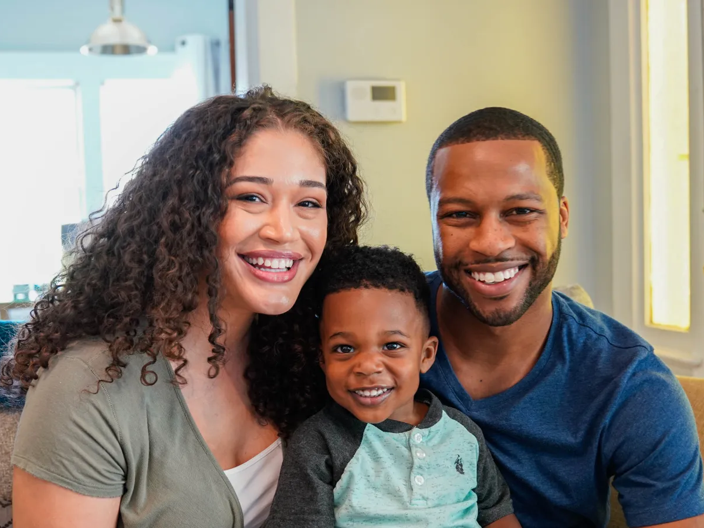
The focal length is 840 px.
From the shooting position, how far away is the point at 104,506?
1.25m

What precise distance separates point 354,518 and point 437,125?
7.27 ft

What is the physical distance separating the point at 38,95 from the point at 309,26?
3.60 m

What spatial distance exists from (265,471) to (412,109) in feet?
7.00

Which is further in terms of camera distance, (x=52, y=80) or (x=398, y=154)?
(x=52, y=80)

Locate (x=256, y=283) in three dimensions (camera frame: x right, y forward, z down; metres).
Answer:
(-0.15, 1.33, 0.03)

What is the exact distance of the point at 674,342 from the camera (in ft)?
10.1

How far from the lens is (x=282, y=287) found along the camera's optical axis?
1.34 meters

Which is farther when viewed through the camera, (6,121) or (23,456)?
(6,121)

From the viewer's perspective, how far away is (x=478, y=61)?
334 cm

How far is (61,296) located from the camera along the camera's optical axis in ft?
4.45

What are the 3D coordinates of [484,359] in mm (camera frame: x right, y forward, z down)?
(245, 1542, 177)

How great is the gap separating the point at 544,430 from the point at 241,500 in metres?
0.52

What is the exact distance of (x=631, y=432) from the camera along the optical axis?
1.34 m

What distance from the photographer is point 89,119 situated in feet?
20.2

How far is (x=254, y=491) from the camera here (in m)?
1.41

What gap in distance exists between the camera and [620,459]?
1363 millimetres

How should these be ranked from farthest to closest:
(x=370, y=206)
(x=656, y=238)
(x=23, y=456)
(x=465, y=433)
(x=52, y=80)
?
1. (x=52, y=80)
2. (x=656, y=238)
3. (x=370, y=206)
4. (x=465, y=433)
5. (x=23, y=456)

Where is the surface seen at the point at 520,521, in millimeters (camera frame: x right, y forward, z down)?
(303, 1491, 463)

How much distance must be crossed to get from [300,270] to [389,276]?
0.55 ft

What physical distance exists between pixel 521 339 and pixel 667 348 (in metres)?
1.84

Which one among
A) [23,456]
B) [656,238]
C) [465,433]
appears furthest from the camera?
[656,238]

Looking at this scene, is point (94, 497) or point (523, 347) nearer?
point (94, 497)
